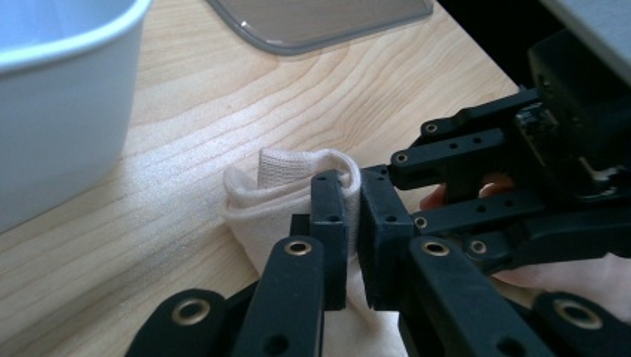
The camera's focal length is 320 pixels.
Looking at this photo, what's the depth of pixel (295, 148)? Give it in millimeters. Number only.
185
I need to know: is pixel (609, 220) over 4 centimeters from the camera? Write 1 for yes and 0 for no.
1
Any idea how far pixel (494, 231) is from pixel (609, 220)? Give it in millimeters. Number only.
34
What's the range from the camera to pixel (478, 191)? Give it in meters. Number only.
0.156
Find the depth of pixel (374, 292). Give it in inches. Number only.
2.8
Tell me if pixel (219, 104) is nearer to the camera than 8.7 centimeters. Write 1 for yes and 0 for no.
0
